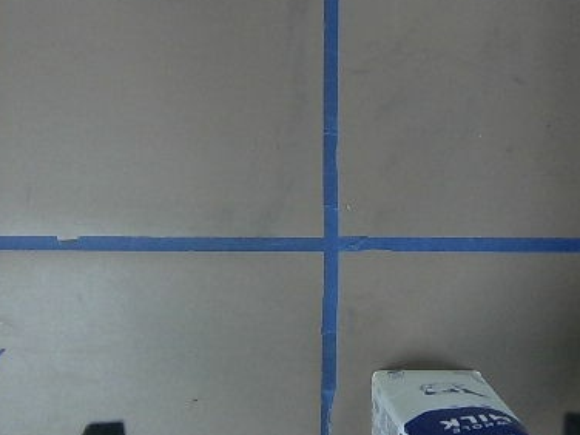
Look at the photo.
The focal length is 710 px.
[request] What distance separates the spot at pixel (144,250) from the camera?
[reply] 50.0 centimetres
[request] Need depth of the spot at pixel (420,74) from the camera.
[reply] 49.0 centimetres
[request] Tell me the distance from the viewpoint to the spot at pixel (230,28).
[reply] 48.6 centimetres
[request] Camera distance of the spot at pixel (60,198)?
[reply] 49.7 centimetres
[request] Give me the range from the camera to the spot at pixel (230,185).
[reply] 49.6 centimetres
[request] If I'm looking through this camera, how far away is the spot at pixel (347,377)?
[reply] 50.9 centimetres
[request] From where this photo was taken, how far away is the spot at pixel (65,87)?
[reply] 49.0 centimetres
